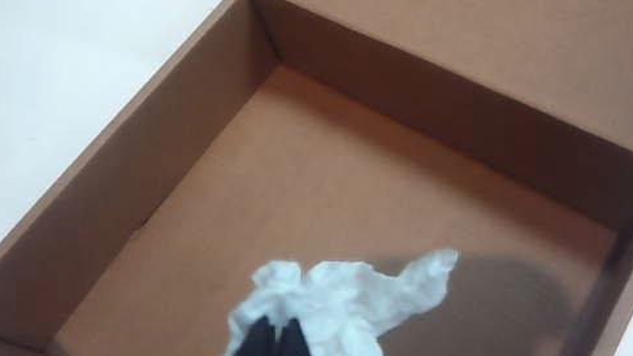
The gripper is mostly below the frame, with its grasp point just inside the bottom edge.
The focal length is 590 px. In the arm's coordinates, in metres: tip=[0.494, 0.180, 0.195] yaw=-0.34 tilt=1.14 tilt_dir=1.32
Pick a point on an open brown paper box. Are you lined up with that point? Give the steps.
Open brown paper box: at (341, 179)
Spot straight below the gripper: below the image
Error right in the image ≈ -0.019 m
Error up in the image ≈ 0.107 m
Image right, in the arm's axes = (cos(yaw), sin(yaw)) = (cos(-0.34), sin(-0.34)) = (0.943, -0.333)
Image up, in the arm's axes = (-sin(yaw), cos(yaw)) = (0.333, 0.943)
Move = error right × image right + error up × image up = -0.019 × (0.943, -0.333) + 0.107 × (0.333, 0.943) = (0.018, 0.107) m
New position = tip + move = (0.494, 0.180) + (0.018, 0.107) = (0.512, 0.287) m
Length of the move = √(0.018² + 0.107²) = 0.109 m
Lined up (within 0.02 m)? 0.109 ≥ 0.02, so no
